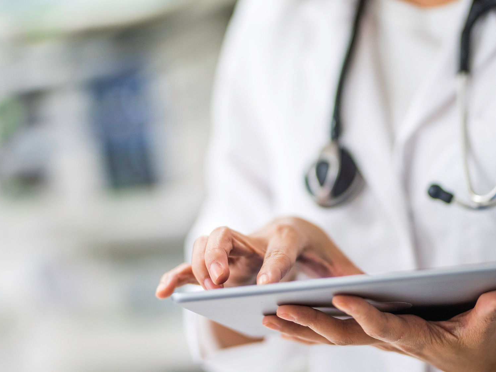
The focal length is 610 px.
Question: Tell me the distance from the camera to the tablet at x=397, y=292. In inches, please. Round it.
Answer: 12 in

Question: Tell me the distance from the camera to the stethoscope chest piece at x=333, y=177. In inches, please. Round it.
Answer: 20 in

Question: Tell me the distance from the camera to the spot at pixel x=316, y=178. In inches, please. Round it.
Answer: 20 in

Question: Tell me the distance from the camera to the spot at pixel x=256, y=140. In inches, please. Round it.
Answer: 25 in

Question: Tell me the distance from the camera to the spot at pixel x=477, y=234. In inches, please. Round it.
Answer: 18 in

